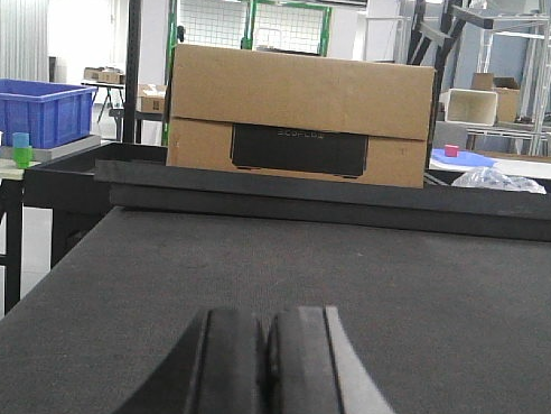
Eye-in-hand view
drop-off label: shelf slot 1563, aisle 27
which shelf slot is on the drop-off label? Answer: slot 1563
Is the separation between the blue bin seen at [13, 113] and the camera under 300cm? Answer: yes
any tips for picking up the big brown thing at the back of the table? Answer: hold it gently from both sides so the cardboard doesn't get crushed.
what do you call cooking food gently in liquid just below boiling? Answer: simmering
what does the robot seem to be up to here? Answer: it's hard to say for sure, but the gripper is over a mostly bare dark table and isn't clearly holding anything.
I'm wondering how far the cardboard box seen at [299, 115] is from the blue bin seen at [13, 113]. I need it in cm. Tell me briefly. Answer: Best guess: 85.4cm.
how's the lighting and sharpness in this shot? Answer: it's brightly lit with a washed-out background, and the gripper up close looks blurry.
